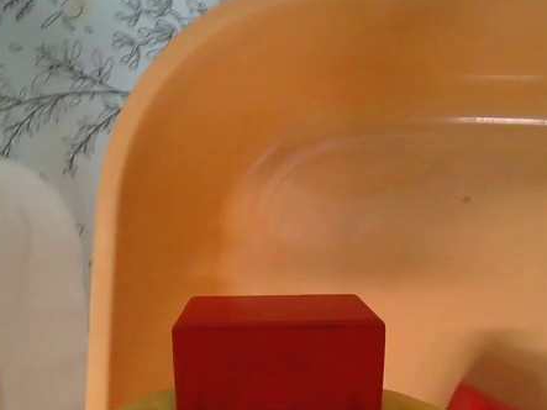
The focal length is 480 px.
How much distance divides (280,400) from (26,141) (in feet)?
0.525

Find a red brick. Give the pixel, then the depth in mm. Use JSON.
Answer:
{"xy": [278, 382], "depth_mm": 67}

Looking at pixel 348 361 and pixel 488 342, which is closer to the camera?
pixel 348 361

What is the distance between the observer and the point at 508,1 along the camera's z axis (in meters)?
0.099

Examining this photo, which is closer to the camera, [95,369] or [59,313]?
[95,369]

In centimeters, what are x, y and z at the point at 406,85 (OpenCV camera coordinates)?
(3.8, -3.4, 13.9)

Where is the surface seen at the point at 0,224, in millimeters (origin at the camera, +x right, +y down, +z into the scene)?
(-71, 5, 123)

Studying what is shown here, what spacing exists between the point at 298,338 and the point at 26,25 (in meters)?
0.182

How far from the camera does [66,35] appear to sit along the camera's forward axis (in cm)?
18.6

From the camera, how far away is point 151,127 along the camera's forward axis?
0.115 m

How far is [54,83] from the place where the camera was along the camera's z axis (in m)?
0.185

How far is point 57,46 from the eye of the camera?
186mm

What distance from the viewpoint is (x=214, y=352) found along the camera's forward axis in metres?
0.067

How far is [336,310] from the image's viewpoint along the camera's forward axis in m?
0.073

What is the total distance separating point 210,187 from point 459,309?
0.281ft

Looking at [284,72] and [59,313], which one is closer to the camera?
[284,72]

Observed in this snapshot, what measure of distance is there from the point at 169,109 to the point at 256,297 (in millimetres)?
55

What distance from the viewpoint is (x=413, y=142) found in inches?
5.95
